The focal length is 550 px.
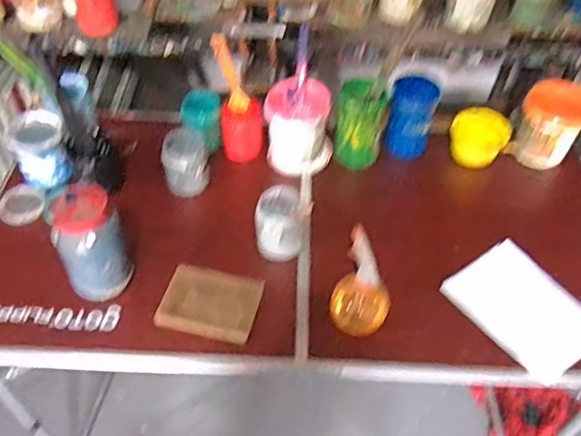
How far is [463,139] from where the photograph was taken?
3.715 feet

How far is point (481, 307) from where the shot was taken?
0.90 m

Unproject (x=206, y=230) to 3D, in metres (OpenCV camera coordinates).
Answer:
(-0.166, 0.026, 1.086)

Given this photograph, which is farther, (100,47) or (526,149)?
(100,47)

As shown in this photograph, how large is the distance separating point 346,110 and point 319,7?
16.21 inches

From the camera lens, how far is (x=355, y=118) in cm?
106.1

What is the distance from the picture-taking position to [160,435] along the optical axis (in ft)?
4.72

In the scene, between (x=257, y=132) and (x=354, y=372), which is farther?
(x=257, y=132)

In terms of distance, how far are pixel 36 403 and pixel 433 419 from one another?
1058 mm

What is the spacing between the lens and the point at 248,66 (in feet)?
4.26

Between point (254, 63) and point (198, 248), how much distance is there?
507mm

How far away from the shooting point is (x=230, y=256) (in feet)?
3.42

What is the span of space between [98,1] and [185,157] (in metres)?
0.47

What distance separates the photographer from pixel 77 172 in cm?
103.3

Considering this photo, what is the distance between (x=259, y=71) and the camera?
1309 millimetres

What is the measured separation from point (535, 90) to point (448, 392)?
83.6 centimetres

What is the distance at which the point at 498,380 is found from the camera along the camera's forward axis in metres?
0.84

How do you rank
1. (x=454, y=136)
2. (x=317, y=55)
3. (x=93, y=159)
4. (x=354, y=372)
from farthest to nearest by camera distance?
(x=317, y=55) → (x=454, y=136) → (x=93, y=159) → (x=354, y=372)

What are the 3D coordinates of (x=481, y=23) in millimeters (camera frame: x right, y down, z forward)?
(463, -468, 1331)

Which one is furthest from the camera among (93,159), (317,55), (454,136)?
(317,55)

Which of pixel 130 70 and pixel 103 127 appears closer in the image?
pixel 103 127

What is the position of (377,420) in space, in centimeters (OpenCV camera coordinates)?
(24.1, 56.5, 152.0)

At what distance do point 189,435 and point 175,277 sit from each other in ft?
2.44
